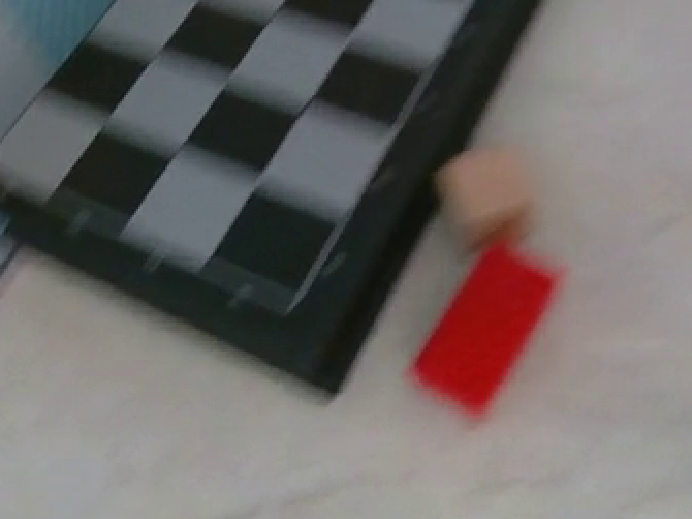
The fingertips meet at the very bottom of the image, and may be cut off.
Query: How far do the fingertips need to slide left or right to match up with the red block? (Unit: mm) Return JSON. Positive means right.
Result: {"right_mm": 45}
Query: Fingertips to the chessboard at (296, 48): how far? (Unit: mm) Return JSON.
Result: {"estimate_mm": 286}
Query: How far ahead of your fingertips is the red block, counting only the way the gripper faces? (Unit: mm) Return JSON.
Result: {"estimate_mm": 185}
